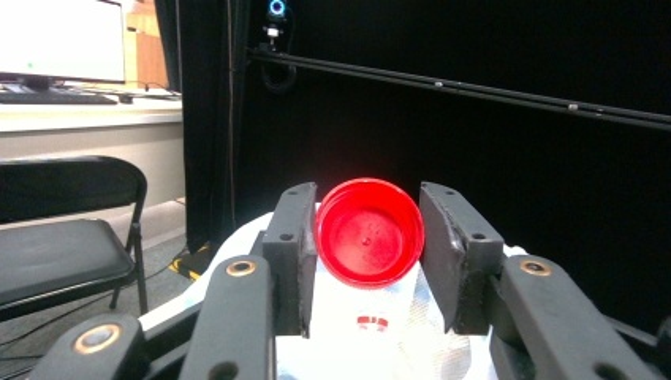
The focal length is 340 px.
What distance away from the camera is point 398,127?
4.471 feet

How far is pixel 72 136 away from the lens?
1.349m

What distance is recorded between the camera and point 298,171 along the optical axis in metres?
1.647

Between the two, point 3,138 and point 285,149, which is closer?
point 3,138

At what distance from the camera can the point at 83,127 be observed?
1.372 metres

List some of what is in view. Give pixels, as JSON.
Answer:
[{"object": "round red cup", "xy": [369, 231]}]

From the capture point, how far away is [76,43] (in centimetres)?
149.9

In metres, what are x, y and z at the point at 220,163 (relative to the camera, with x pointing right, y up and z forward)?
(-0.548, 0.126, 1.636)

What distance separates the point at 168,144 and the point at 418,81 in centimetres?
125.3

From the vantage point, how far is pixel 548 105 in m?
1.103

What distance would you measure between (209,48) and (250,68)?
0.272m

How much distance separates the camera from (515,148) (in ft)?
3.856

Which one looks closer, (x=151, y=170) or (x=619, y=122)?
(x=619, y=122)

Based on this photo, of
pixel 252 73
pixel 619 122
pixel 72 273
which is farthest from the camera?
pixel 252 73

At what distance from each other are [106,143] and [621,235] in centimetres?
196.5

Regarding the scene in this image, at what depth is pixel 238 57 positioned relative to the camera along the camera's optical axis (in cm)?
150.7

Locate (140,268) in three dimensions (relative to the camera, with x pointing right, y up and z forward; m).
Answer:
(-0.609, -0.243, 1.062)

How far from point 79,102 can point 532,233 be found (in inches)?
73.27
